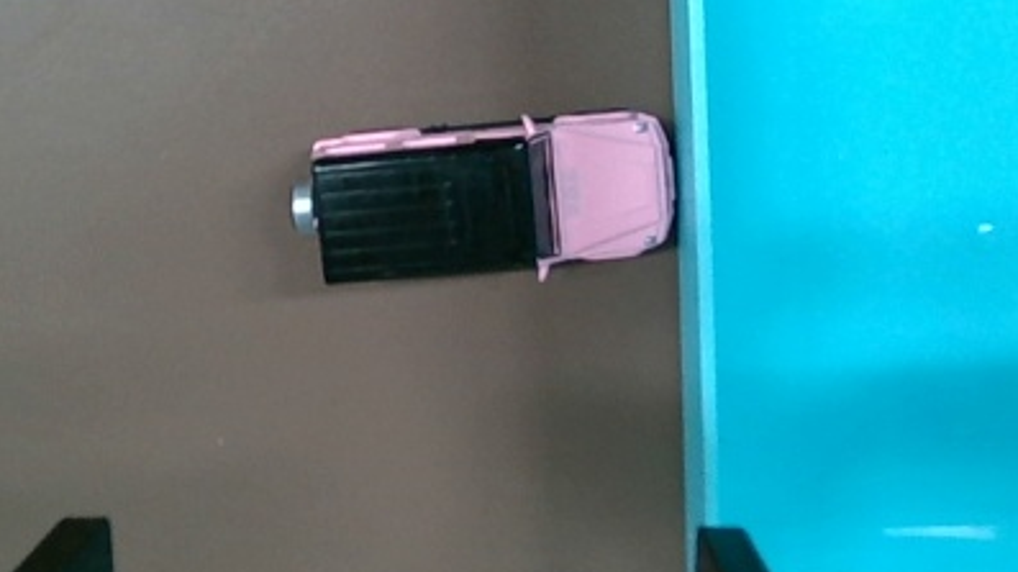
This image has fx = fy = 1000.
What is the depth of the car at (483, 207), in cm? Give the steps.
Actual span ≈ 4.9 cm
Edges: (478, 127), (488, 270)
Span in the image = √((488 − 478)² + (270 − 127)²) = 143 px
Depth = focal length × actual span ÷ span in the image = 1000 × 4.9 ÷ 143 = 34.3 cm
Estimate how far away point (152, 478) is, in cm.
39.0
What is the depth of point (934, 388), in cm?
37.1
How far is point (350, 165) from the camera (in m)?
0.33
